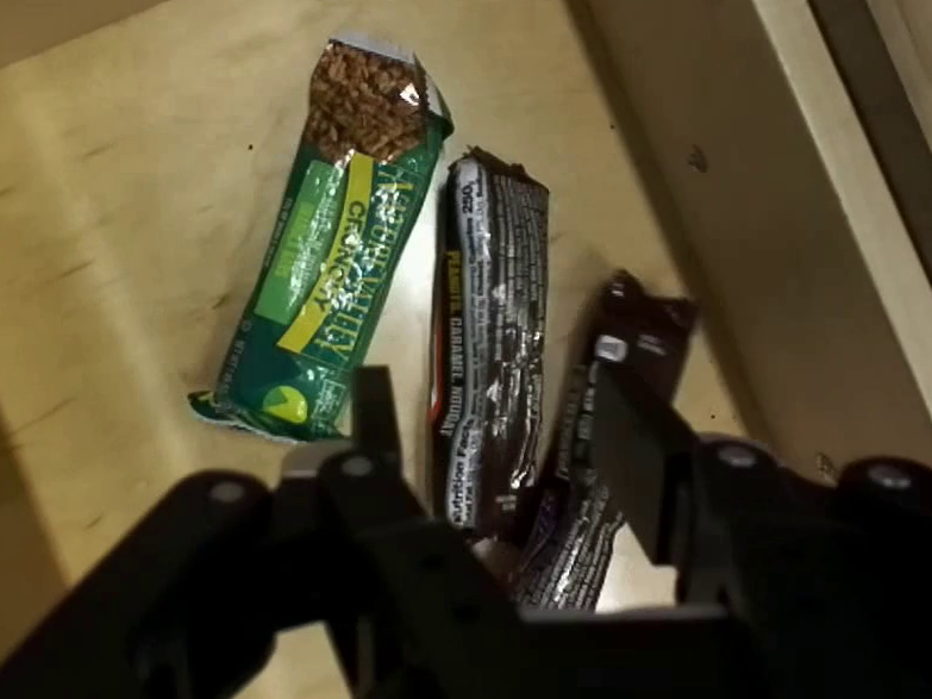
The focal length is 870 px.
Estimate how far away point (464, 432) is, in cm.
27.1
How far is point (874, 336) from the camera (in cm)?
21.2
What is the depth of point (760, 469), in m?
0.120
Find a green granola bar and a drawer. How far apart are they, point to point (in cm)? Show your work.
Green granola bar: at (331, 263), depth ≈ 27.2 cm
Drawer: at (45, 300), depth ≈ 29.8 cm
Difference in the image plane ≈ 9.9 cm
Depth difference = 29.8 − 27.2 = 2.6 cm
Straight-line distance = √(difference in the image plane² + depth difference²) = √(9.9² + 2.6²) = 10.2 cm
